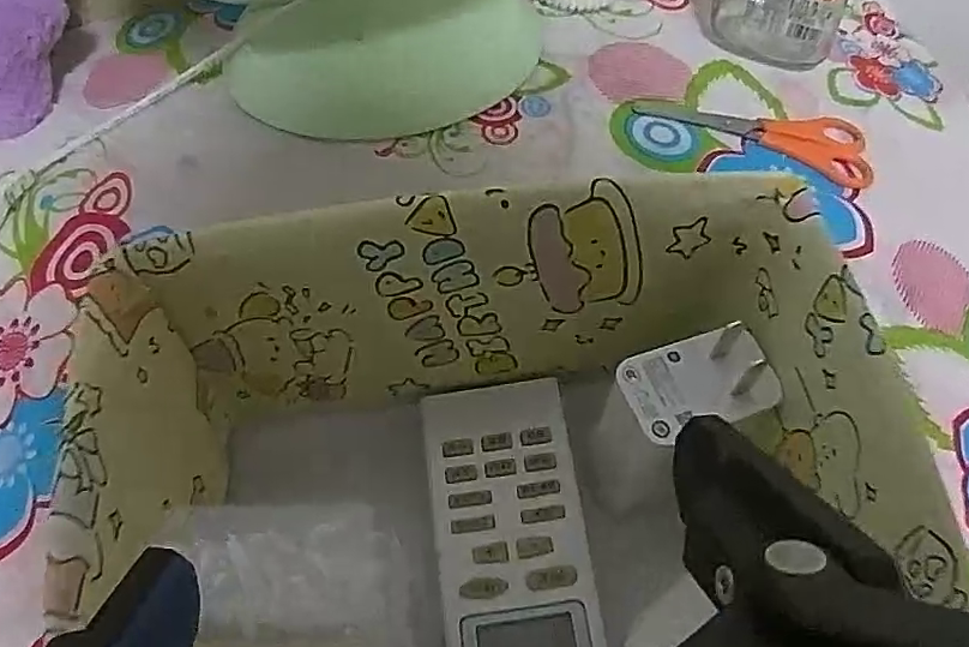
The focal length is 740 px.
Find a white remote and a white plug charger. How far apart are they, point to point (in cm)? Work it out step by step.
White remote: at (515, 569), depth: about 20.3 cm
White plug charger: at (688, 383), depth: about 19.6 cm
Gap across the image: about 7.1 cm
Depth gap = 20.3 - 19.6 = 0.7 cm
Total distance = sqrt(gap across the image^2 + depth gap^2) = sqrt(7.1^2 + 0.7^2) = 7.1 cm
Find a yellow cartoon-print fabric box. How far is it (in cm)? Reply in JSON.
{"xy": [700, 234], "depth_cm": 20.1}
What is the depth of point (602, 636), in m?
0.193
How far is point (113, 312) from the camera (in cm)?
17.1
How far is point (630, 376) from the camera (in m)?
0.196
